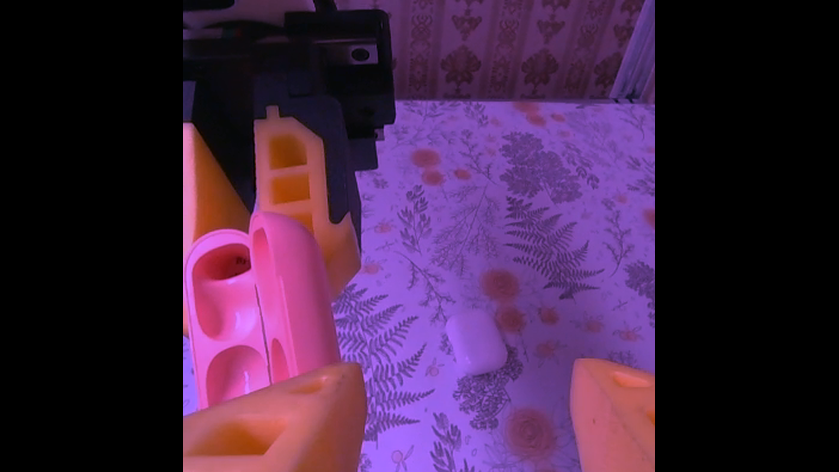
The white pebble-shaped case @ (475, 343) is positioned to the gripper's right.
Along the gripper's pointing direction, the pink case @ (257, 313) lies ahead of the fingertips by 1.2 in.
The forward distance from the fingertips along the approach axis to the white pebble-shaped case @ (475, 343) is 9.5 in.
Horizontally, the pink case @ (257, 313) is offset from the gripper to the left.
